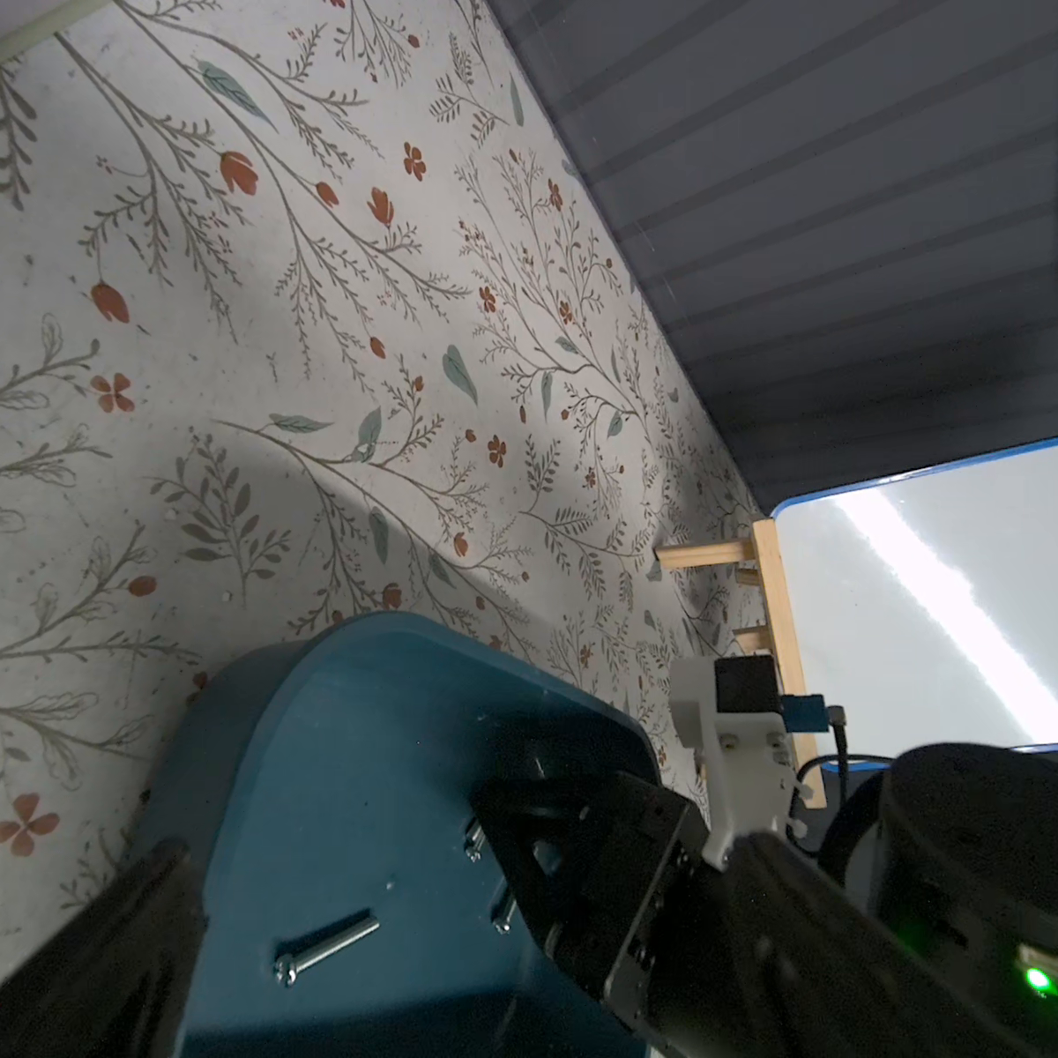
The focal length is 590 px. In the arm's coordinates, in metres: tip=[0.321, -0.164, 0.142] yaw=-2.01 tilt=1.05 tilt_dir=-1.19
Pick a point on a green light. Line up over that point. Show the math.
Green light: pixel (1036, 981)
Spot straight below the gripper: (135, 776)
Gap right in the image ~ 0.092 m
Gap up in the image ~ -0.027 m
Image right, in the arm's axes = (cos(yaw), sin(yaw)) = (cos(-2.01), sin(-2.01)) = (-0.425, -0.905)
Image up, in the arm's axes = (-sin(yaw), cos(yaw)) = (0.905, -0.425)
Move = gap right * image right + gap up * image up = 0.092 * (-0.425, -0.905) + (-0.027) * (0.905, -0.425) = (-0.064, -0.072) m
Goal = tip + move = (0.321, -0.164) + (-0.064, -0.072) = (0.257, -0.236) m
Length of the move = sqrt((-0.064)**2 + (-0.072)**2) = 0.096 m
Already lined up (within 0.02 m)? 0.096 >= 0.02, so no
